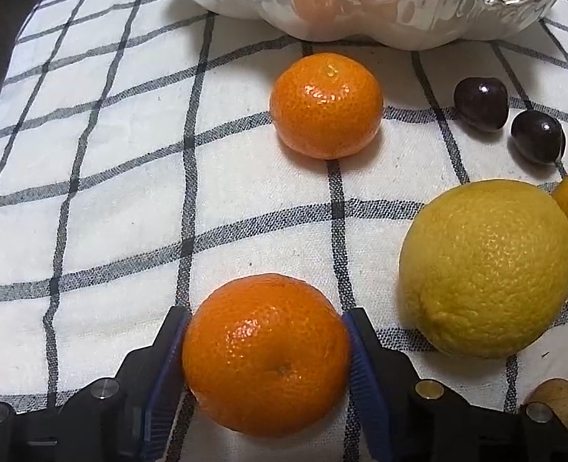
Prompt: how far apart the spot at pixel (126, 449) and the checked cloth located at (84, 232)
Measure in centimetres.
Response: 12.1

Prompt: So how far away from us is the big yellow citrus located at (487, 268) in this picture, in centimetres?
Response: 8.6

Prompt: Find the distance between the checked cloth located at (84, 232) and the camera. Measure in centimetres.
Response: 15.7

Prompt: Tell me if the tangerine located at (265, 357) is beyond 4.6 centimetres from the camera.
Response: yes

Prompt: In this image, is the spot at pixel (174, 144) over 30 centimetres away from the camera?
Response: no

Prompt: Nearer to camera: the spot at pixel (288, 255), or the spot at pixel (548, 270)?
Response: spot at pixel (548, 270)

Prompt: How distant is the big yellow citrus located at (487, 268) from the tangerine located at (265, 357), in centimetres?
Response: 5.9

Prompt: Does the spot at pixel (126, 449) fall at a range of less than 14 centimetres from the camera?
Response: yes

